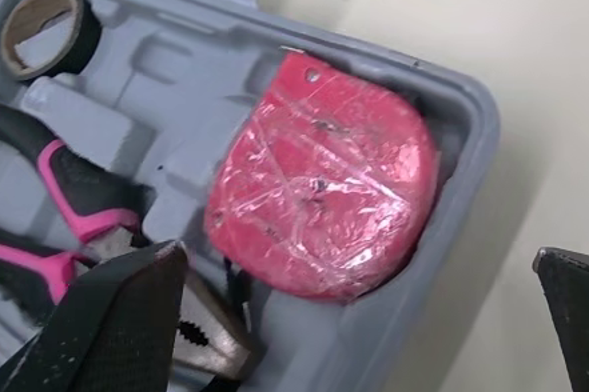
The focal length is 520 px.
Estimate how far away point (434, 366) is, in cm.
12.8
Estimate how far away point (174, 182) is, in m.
0.150
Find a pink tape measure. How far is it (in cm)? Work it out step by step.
Position in the image: (325, 174)
Edge pixels: (274, 288), (380, 86)
Span in the image = √((380 − 274)² + (288 − 86)²) = 228 px
Physical span ≈ 5.6 cm
Distance = focal length × physical span / span in the image = 520 × 5.6 / 228 = 12.8 cm
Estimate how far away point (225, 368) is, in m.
0.128
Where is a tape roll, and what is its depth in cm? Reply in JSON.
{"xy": [44, 27], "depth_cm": 19.8}
